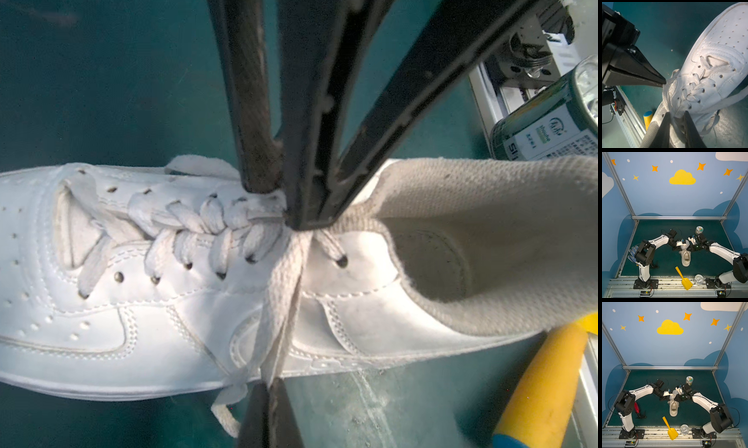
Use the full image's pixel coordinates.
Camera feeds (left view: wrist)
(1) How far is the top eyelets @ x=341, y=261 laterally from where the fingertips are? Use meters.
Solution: Right 0.022 m.
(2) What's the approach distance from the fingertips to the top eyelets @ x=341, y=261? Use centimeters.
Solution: 0.8 cm.
